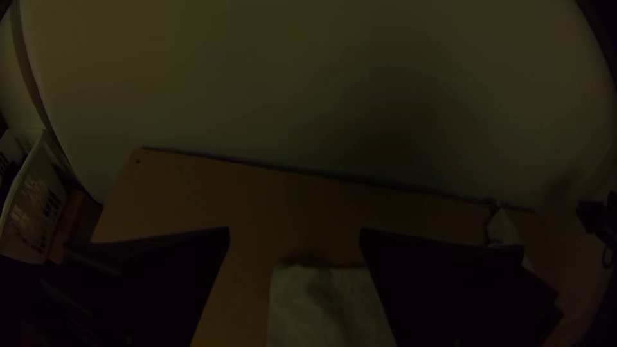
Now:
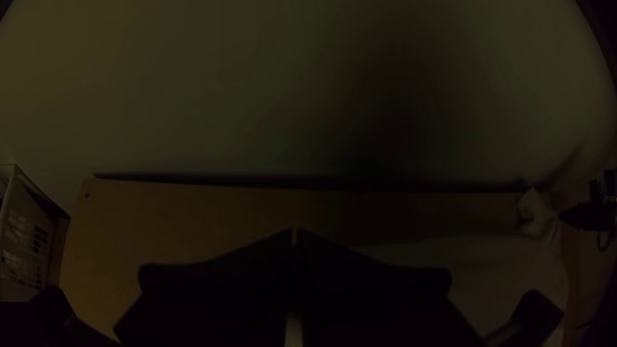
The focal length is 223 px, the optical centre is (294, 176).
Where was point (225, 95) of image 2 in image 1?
[277, 103]
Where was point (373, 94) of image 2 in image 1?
[367, 114]
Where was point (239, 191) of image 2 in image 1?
[270, 171]
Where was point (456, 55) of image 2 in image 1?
[422, 93]
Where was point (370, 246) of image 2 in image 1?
[358, 217]
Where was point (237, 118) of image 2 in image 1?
[281, 119]
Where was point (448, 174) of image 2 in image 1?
[422, 181]
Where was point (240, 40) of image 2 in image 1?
[294, 72]
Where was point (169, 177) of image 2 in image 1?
[215, 156]
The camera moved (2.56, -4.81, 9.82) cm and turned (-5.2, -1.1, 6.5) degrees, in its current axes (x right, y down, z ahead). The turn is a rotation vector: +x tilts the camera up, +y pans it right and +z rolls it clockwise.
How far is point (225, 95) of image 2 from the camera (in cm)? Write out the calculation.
In image 1: (277, 103)
Lens distortion: too large to triangulate
Depth by eye ~ 15.6 cm
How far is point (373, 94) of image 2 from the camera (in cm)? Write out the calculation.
In image 1: (367, 114)
Lens distortion: too large to triangulate
Depth by eye ~ 15.7 cm
